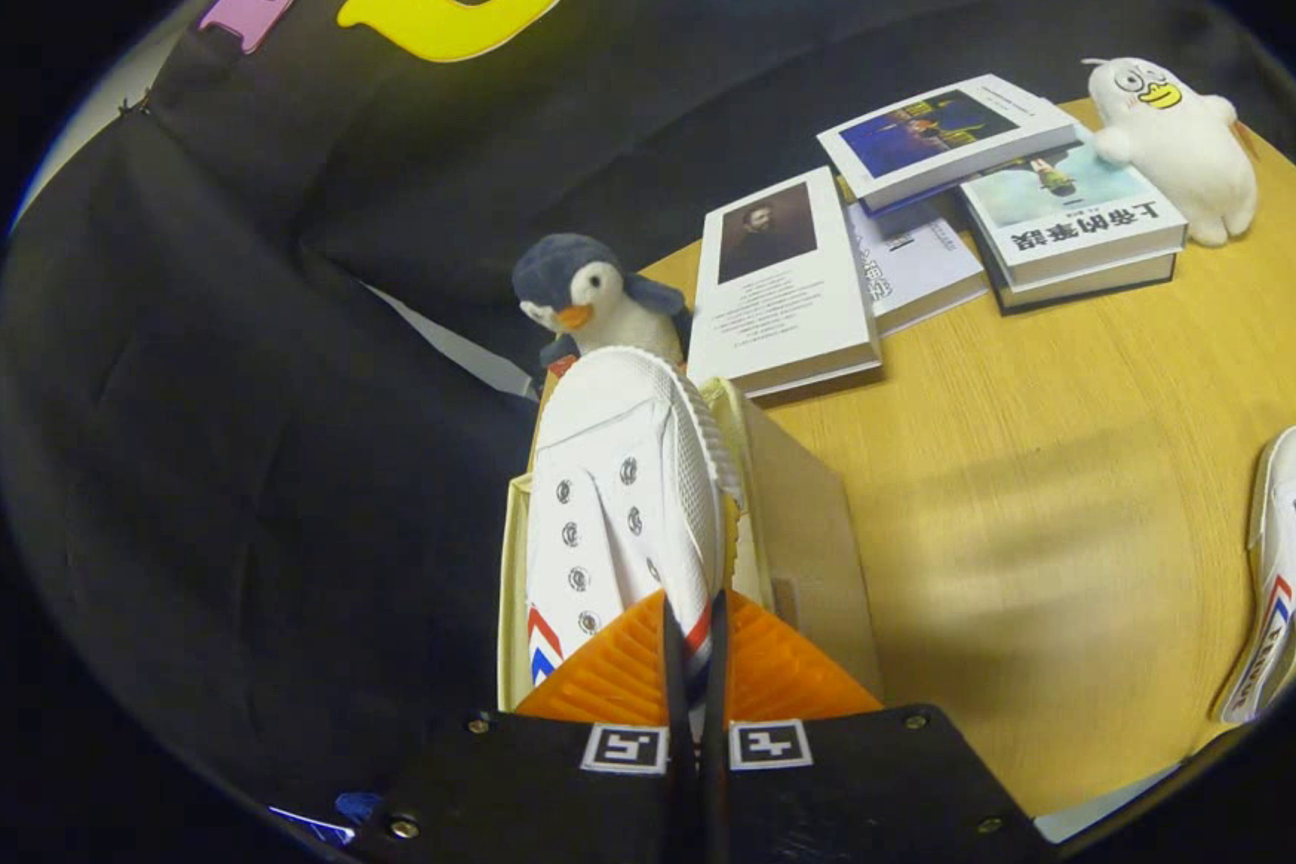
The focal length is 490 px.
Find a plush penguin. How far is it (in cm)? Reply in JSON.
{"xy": [599, 304], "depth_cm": 42.3}
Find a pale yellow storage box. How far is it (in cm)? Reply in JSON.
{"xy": [797, 556], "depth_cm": 22.7}
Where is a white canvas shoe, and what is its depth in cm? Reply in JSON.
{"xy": [613, 541], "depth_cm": 14.9}
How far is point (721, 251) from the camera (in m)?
0.501
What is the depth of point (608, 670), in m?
0.097
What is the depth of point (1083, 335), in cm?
29.1
